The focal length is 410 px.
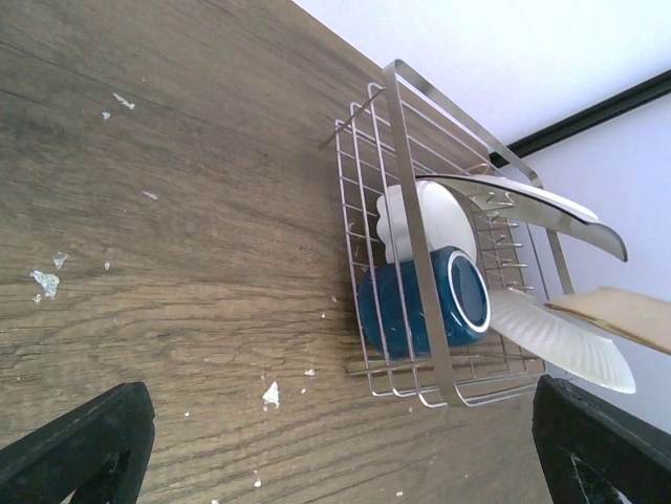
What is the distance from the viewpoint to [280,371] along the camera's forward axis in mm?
318

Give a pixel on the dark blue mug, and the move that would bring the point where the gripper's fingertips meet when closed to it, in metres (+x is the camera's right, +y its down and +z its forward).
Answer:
(415, 305), offset (0.060, 0.005, 0.233)

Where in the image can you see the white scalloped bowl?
(425, 215)

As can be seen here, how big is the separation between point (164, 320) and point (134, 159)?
113 millimetres

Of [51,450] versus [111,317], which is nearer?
[51,450]

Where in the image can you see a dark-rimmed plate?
(525,198)

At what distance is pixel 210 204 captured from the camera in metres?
0.316

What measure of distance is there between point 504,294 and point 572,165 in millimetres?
484

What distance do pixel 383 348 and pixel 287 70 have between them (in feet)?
1.011

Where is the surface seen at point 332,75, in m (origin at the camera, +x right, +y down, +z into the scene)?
(-0.009, -0.224, 0.508)

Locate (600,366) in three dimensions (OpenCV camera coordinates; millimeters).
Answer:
(261, 112, 408)

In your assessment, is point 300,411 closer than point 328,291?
Yes

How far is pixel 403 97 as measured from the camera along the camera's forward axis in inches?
25.03

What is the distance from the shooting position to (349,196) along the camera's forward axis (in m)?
0.453

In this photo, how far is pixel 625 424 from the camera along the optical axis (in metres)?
0.068

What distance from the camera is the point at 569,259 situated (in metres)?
0.790

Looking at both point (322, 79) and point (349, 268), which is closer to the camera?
point (349, 268)

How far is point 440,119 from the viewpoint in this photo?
2.393ft

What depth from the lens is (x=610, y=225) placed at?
75.6 centimetres

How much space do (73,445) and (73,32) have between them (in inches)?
12.18
